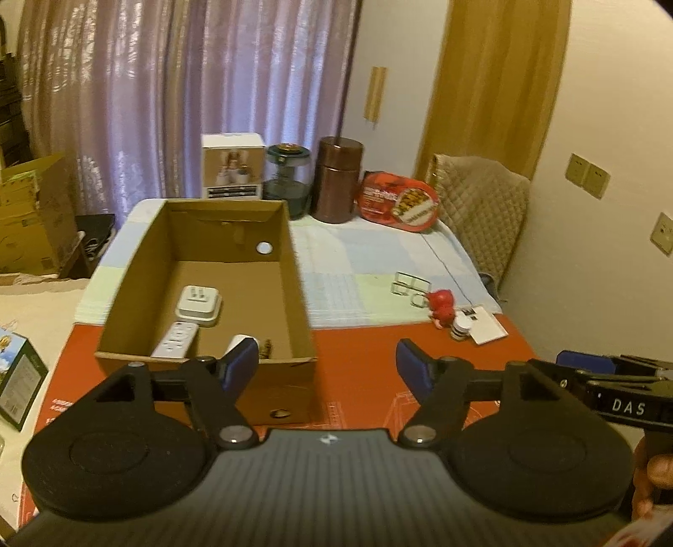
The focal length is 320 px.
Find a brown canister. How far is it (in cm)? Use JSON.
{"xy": [339, 183], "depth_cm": 71.3}
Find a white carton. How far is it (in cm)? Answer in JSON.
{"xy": [232, 171], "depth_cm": 62.1}
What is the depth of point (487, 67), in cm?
68.5
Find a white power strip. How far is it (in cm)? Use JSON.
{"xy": [176, 345], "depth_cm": 35.4}
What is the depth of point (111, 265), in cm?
50.8
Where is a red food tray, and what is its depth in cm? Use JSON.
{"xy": [398, 202], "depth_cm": 76.5}
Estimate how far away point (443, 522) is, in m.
0.04
